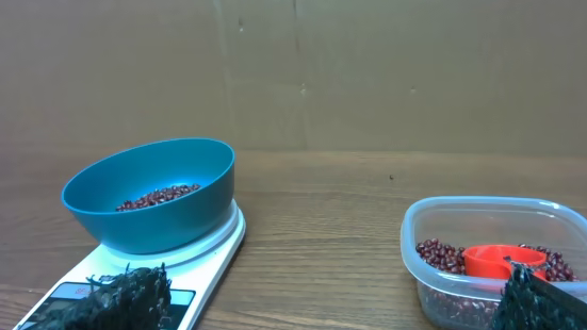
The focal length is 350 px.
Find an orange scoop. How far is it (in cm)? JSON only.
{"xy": [486, 264], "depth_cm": 27.4}
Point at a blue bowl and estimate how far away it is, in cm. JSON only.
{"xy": [174, 162], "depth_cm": 43.7}
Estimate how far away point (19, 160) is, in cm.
69.0
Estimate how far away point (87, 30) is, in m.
0.624
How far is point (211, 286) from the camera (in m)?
0.327
